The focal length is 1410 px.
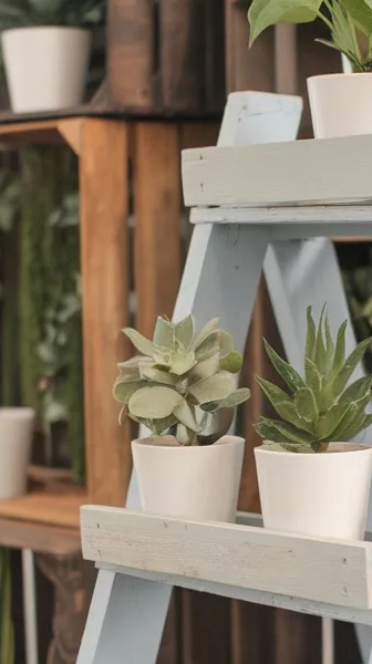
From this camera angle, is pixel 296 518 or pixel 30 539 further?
pixel 30 539

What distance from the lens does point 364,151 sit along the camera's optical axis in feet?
4.03

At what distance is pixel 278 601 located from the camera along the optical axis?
1.21 m

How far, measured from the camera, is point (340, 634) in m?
2.14

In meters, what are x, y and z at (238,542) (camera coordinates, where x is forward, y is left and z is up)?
(1.21, -0.05, -0.18)

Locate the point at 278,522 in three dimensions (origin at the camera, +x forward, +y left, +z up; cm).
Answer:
(123, -8, -17)

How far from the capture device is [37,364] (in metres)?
2.27

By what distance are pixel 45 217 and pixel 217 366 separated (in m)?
1.01

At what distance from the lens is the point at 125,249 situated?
1948mm

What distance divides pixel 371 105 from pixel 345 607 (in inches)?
17.6

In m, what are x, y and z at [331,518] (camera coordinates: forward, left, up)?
(1.21, -0.13, -0.16)

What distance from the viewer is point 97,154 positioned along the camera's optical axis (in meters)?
1.91

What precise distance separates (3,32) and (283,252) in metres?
0.69

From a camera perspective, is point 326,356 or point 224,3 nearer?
point 326,356

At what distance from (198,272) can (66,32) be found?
0.78 metres

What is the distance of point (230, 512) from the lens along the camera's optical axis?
4.32 ft

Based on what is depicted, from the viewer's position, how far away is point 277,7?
4.27 feet

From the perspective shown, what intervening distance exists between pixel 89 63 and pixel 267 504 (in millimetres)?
1118

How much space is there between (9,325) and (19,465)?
277 mm

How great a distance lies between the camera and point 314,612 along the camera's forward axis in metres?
1.18

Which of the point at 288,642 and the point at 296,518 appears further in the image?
the point at 288,642

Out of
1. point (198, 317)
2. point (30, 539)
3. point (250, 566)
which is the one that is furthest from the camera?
point (30, 539)

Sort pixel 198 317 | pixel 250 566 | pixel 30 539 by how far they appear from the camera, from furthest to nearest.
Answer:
pixel 30 539, pixel 198 317, pixel 250 566
